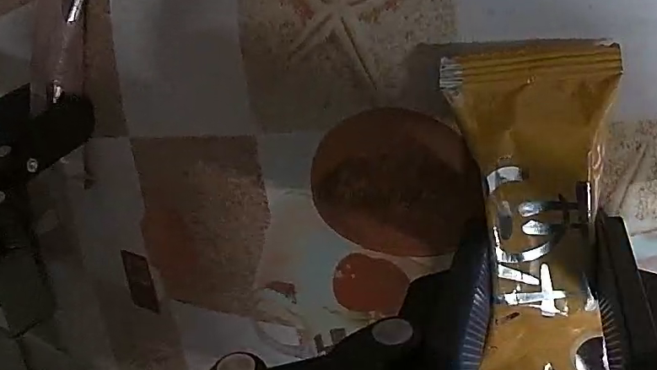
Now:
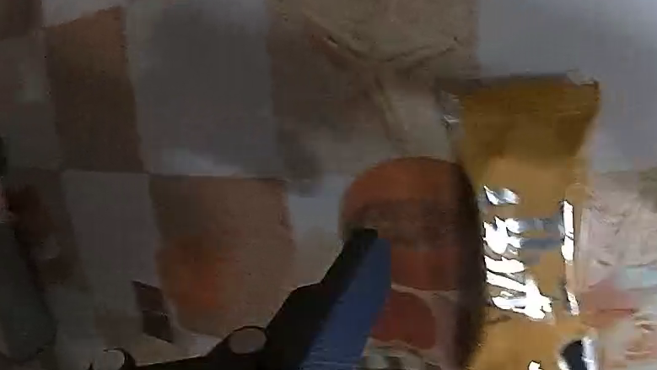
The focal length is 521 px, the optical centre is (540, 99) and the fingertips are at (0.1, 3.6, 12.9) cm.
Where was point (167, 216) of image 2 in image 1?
[148, 182]
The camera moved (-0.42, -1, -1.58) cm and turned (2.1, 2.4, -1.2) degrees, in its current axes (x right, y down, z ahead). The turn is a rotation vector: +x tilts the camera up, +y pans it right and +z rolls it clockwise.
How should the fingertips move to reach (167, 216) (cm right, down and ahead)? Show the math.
In image 1: (148, 182)
Lens distortion: too large to triangulate
Depth by eye ≈ 14.1 cm
Right of the camera ≈ -12.7 cm
Down from the camera ≈ 4.0 cm
Offset = (right, down, depth) − fingertips = (-12.7, 4.0, 14.1) − (0.1, 3.6, 12.9) = (-12.8, 0.4, 1.2) cm
Between the fingers? no
